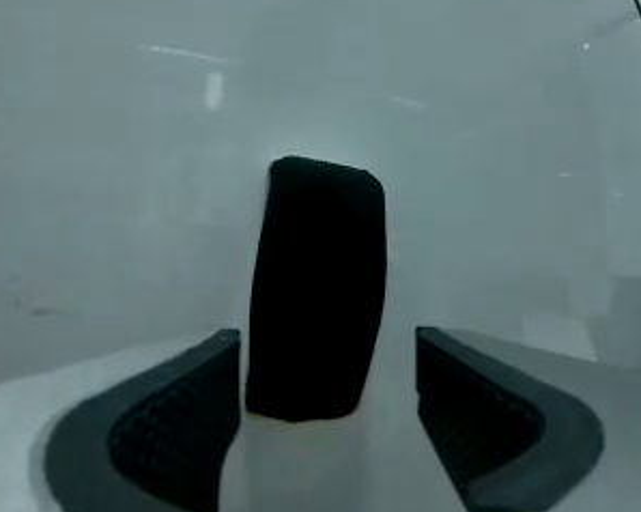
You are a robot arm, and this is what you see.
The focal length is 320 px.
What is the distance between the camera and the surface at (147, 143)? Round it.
Roughly 13 centimetres from the viewpoint.

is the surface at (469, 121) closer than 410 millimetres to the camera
Yes.

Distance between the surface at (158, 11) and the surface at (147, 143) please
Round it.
Close to 7 centimetres.

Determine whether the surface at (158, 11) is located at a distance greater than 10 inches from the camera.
No.

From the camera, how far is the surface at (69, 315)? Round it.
I'd estimate 12 centimetres.

